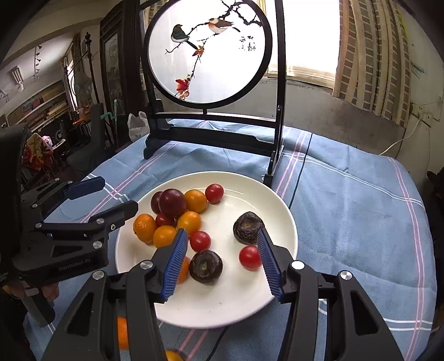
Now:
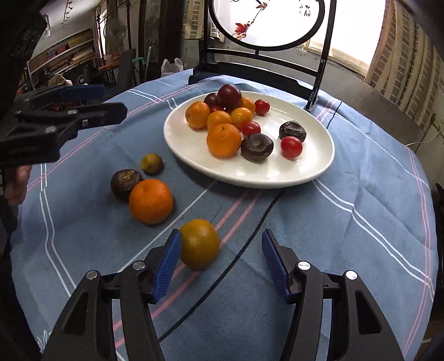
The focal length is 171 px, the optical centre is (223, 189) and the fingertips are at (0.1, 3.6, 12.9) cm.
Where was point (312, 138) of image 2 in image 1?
[274, 224]
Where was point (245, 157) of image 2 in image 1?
[196, 279]
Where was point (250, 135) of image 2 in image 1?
[197, 256]
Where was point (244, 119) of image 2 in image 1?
[191, 230]
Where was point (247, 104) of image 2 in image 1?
[195, 201]
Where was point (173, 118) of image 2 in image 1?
[124, 232]
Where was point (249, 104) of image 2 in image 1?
[197, 200]
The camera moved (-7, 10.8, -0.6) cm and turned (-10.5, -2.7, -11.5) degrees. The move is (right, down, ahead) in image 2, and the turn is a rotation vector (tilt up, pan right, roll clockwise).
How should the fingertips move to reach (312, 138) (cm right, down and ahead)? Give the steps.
In image 1: (274, 224)
Lens distortion: too large to triangulate
Depth by eye ≈ 24.4 cm
Right of the camera ≈ 14.6 cm
Down from the camera ≈ -8.2 cm
From the fingertips = (right, down, depth) − fingertips = (14.6, -8.2, 24.4) − (0.1, 3.6, 12.9) = (14.5, -11.8, 11.5) cm
Would the fingertips close on that exact spot? no
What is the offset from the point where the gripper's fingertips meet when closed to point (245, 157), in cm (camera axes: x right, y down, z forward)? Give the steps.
In image 1: (196, 279)
Lens distortion: too large to triangulate
Depth by eye ≈ 21.7 cm
Right of the camera = (x − centre x) × depth ÷ focal length = (245 − 223) × 21.7 ÷ 171 = 2.8 cm
Down from the camera = (y − centre y) × depth ÷ focal length = (157 − 189) × 21.7 ÷ 171 = -4.1 cm
From the fingertips = (right, down, depth) − fingertips = (2.8, -4.1, 21.7) − (0.1, 3.6, 12.9) = (2.7, -7.7, 8.8) cm
Would the fingertips close on that exact spot? no
